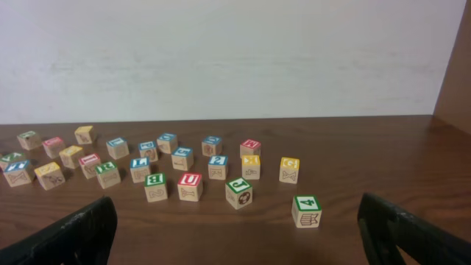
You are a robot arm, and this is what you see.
Give the along-axis distance from the fingertip plane to the cube at (306, 210). (Unit: mm) A rough figure will do. Number only.
165
The cube at (306, 210): left or right of the hand?
right
